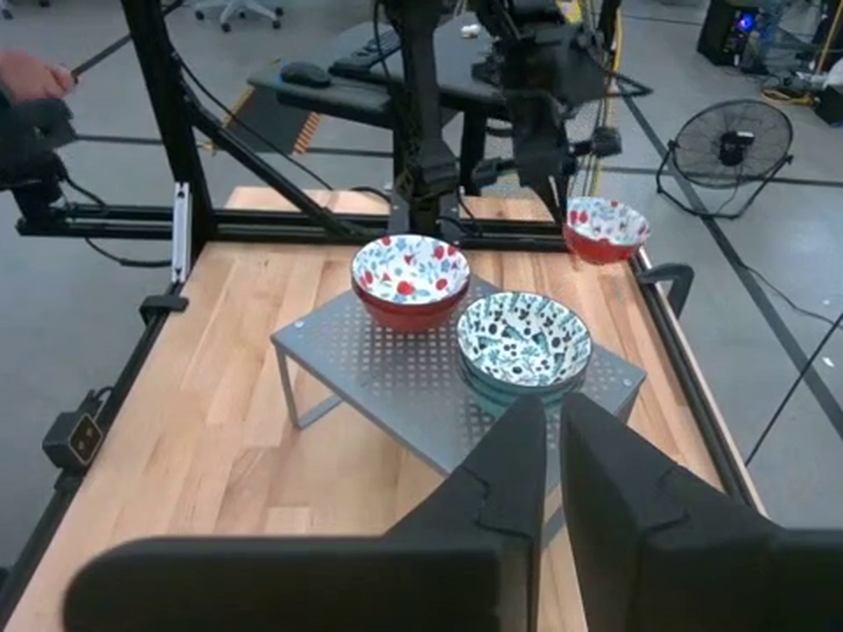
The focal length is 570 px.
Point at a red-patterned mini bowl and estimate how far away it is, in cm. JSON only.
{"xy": [608, 237], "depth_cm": 69.8}
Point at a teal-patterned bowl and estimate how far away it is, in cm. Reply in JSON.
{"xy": [524, 334], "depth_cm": 50.4}
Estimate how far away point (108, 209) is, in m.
0.922
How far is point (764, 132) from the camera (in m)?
2.719
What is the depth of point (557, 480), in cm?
49.5
